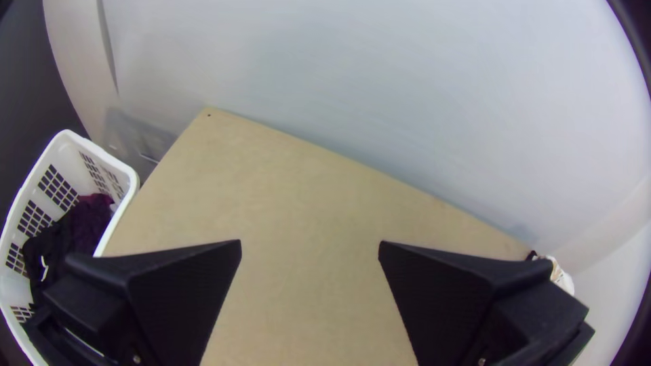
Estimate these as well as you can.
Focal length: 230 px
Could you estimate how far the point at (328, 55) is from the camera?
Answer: The depth is 0.345m.
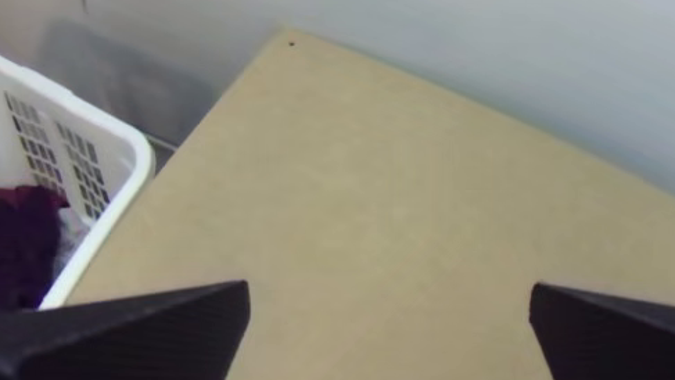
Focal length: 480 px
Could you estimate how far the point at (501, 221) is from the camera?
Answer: The depth is 0.447m.
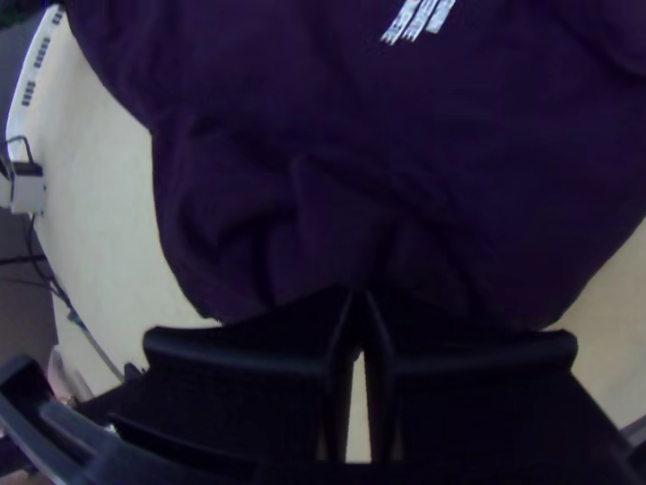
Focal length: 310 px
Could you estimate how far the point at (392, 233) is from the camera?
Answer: The depth is 0.120m.
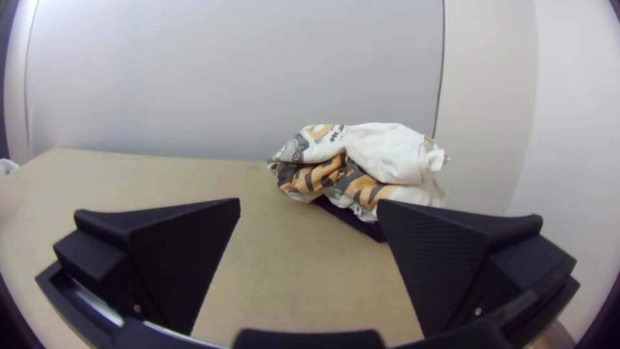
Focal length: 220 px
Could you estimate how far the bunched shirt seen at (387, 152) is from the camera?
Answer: The depth is 0.300m.
